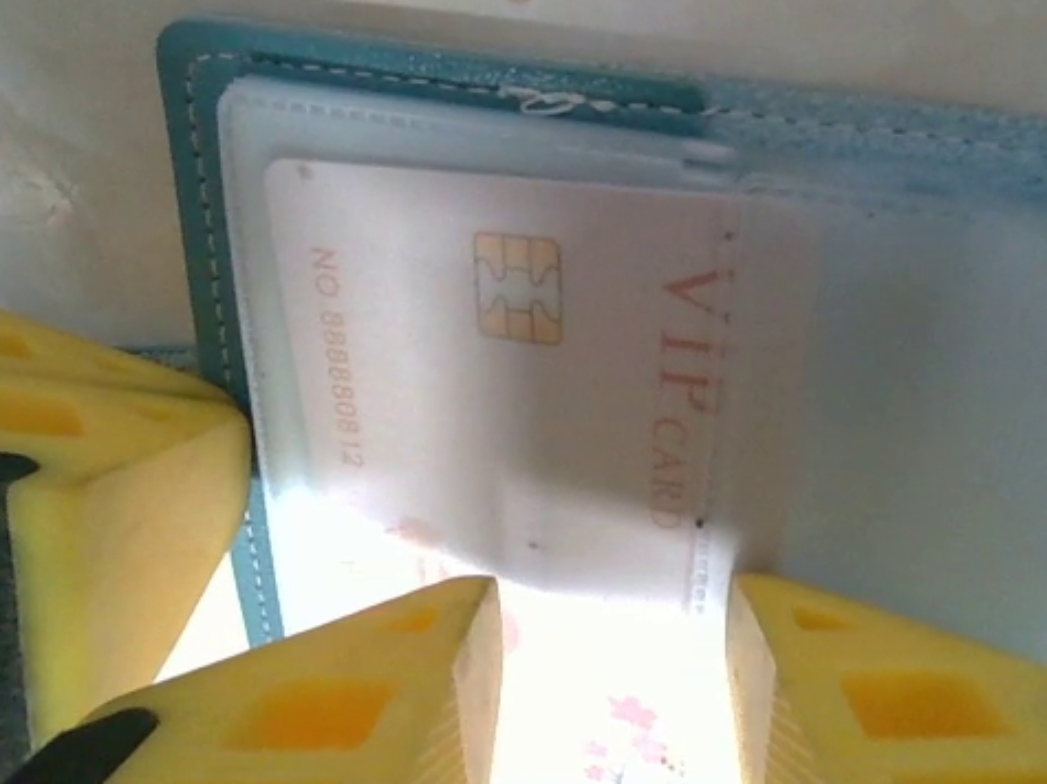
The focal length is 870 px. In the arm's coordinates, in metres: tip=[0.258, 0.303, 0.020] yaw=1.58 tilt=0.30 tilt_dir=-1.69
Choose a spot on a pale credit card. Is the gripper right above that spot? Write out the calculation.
Pale credit card: at (569, 415)
Going straight down, the gripper lands at: (624, 596)
Gap right in the picture ≈ -0.006 m
Gap up in the picture ≈ 0.022 m
Picture right, in the arm's axes = (cos(yaw), sin(yaw)) = (cos(1.58), sin(1.58)) = (-0.009, 1.000)
Picture up, in the arm's axes = (-sin(yaw), cos(yaw)) = (-1.000, -0.009)
Move = gap right × picture right + gap up × picture up = -0.006 × (-0.009, 1.000) + 0.022 × (-1.000, -0.009) = (-0.022, -0.006) m
New position = tip + move = (0.258, 0.303) + (-0.022, -0.006) = (0.236, 0.297) m
Length of the move = √((-0.022)² + (-0.006)²) = 0.023 m
Lined up (within 0.02 m)? 0.023 ≥ 0.02, so no
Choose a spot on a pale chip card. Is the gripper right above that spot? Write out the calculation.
Pale chip card: at (569, 349)
Going straight down, the gripper lands at: (624, 596)
Gap right in the picture ≈ -0.006 m
Gap up in the picture ≈ 0.030 m
Picture right, in the arm's axes = (cos(yaw), sin(yaw)) = (cos(1.58), sin(1.58)) = (-0.009, 1.000)
Picture up, in the arm's axes = (-sin(yaw), cos(yaw)) = (-1.000, -0.009)
Move = gap right × picture right + gap up × picture up = -0.006 × (-0.009, 1.000) + 0.030 × (-1.000, -0.009) = (-0.030, -0.006) m
New position = tip + move = (0.258, 0.303) + (-0.030, -0.006) = (0.228, 0.297) m
Length of the move = √((-0.030)² + (-0.006)²) = 0.031 m
Lined up (within 0.02 m)? 0.031 ≥ 0.02, so no
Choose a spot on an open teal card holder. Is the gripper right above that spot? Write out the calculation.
Open teal card holder: at (195, 192)
Going straight down, the gripper lands at: (624, 596)
Gap right in the picture ≈ -0.050 m
Gap up in the picture ≈ 0.041 m
Picture right, in the arm's axes = (cos(yaw), sin(yaw)) = (cos(1.58), sin(1.58)) = (-0.009, 1.000)
Picture up, in the arm's axes = (-sin(yaw), cos(yaw)) = (-1.000, -0.009)
Move = gap right × picture right + gap up × picture up = -0.050 × (-0.009, 1.000) + 0.041 × (-1.000, -0.009) = (-0.041, -0.050) m
New position = tip + move = (0.258, 0.303) + (-0.041, -0.050) = (0.217, 0.253) m
Length of the move = √((-0.041)² + (-0.050)²) = 0.065 m
Lined up (within 0.02 m)? 0.065 ≥ 0.02, so no
